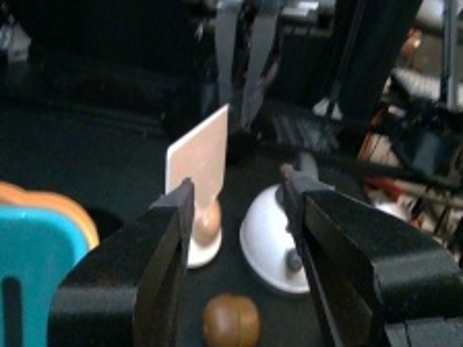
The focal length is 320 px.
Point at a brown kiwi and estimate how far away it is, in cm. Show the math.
Location: (228, 325)
Edge pixels: (203, 327), (259, 327)
Size in pixels = 259 - 203 = 56 px
Physical size: about 6.3 cm
Distance = focal length * physical size / size in pixels = 320 * 6.3 / 56 = 36.0 cm
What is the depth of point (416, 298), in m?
0.071
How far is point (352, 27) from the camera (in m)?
0.863
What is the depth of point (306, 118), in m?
0.934
